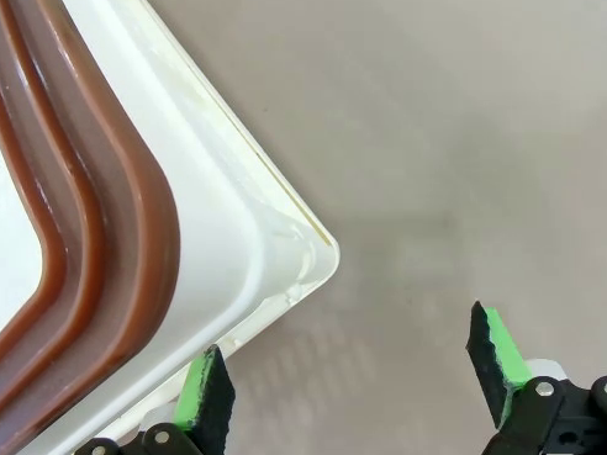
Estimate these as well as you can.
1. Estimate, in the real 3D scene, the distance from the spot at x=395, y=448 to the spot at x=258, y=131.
about 20.2 centimeters
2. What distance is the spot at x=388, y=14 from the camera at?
about 25.1 centimeters
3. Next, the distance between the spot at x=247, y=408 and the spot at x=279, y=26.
about 23.5 centimeters
